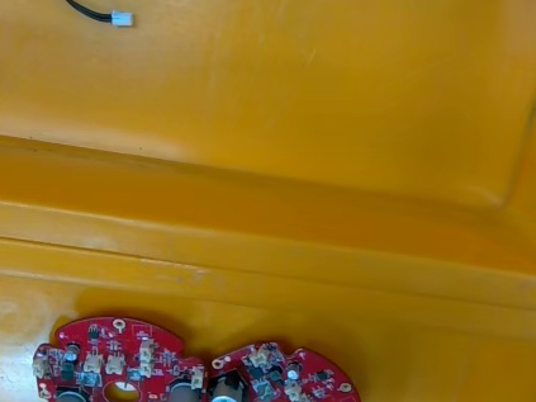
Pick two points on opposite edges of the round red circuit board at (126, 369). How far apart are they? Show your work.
True span ≈ 8.7 cm
Opposite edges: (36, 378), (200, 362)
Span in pixels = √((200 − 36)² + (378 − 362)²) = 165 px
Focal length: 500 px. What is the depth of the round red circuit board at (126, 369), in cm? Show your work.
Depth = focal length × true span / span in pixels = 500 × 8.7 / 165 = 26.4 cm
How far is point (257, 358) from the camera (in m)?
0.25
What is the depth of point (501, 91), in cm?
22.9
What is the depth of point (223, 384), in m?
0.25
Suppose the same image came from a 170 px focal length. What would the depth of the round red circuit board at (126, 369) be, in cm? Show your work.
Depth = focal length × true span / span in pixels = 170 × 8.7 / 165 = 9.0 cm
